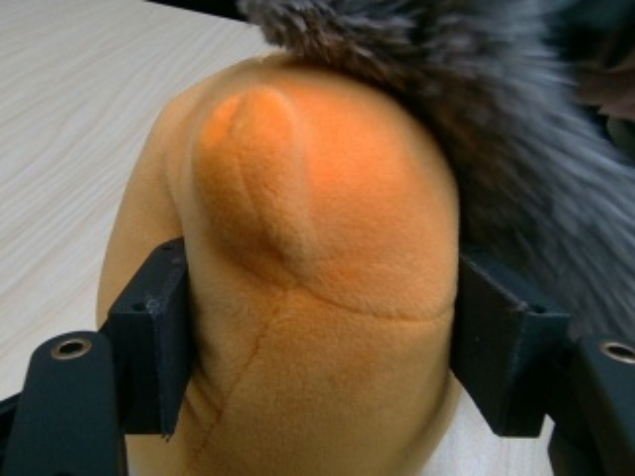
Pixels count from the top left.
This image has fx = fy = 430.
If you measured from the camera, how much farther would the spot at [8, 318] be than the grey fur at [501, 119]? Roughly is fine.
=> approx. 11 cm
If you measured from the camera, how much farther would the spot at [461, 445] be than the orange plush at [304, 246]? Roughly is fine.
=> approx. 11 cm
depth of the spot at [171, 338]
Roughly is fine.
=> approx. 7 cm
Using depth, how far is the grey fur at [501, 119] from the orange plush at [304, 246]? Roughly is fine.
=> approx. 4 cm
Can you measure the spot at [370, 332] to the spot at [455, 211]? Roughly is fine.
=> approx. 3 cm
Estimate the distance that separates the spot at [8, 318] and the spot at [461, 445]. Roughly is fine.
=> approx. 21 cm
So is the spot at [370, 332] further from the camera than 10 cm, would you say? Yes or no?
=> no
Report the depth value at the spot at [296, 258]. Roughly is fine.
=> approx. 7 cm
